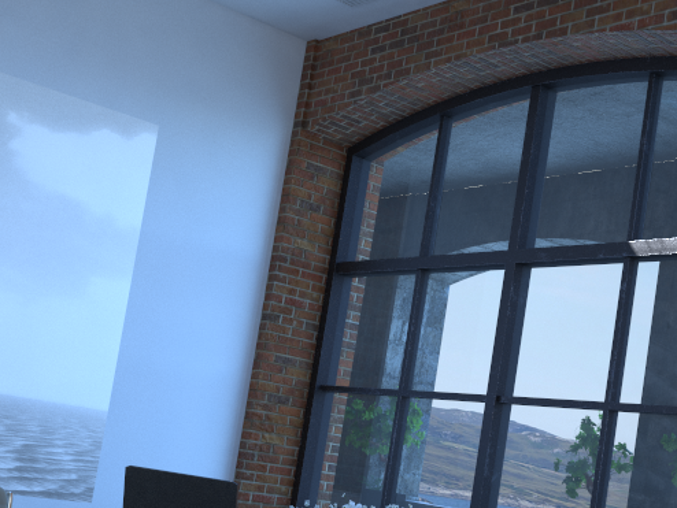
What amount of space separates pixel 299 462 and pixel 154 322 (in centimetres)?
136

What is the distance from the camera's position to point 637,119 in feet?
21.2

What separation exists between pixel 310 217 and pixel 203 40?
132 centimetres

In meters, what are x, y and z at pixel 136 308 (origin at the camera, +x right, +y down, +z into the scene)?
(-1.23, 0.35, 7.66)

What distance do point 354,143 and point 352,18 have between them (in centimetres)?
91

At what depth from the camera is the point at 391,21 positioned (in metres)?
7.77

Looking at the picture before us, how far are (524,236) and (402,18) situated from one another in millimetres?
1675

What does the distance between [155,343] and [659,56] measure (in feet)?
11.6

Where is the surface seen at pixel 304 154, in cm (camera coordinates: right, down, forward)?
(-22, -66, 831)

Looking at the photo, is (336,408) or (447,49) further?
(336,408)

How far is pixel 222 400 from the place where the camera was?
7.97 metres

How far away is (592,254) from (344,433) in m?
2.34

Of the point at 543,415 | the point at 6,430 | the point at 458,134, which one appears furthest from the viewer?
the point at 458,134

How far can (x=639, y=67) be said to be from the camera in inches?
253

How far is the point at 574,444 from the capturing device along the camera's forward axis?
6.25 meters

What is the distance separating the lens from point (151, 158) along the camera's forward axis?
7786 mm

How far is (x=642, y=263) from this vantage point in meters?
6.18

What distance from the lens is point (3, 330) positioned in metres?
7.19

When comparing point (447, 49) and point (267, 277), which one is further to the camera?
point (267, 277)

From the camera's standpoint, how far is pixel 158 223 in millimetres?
7782

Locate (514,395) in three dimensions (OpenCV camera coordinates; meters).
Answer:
(0.98, 0.79, 6.72)

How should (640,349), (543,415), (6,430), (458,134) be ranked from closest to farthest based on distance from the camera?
1. (640,349)
2. (543,415)
3. (6,430)
4. (458,134)

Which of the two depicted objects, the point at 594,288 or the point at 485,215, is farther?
the point at 485,215
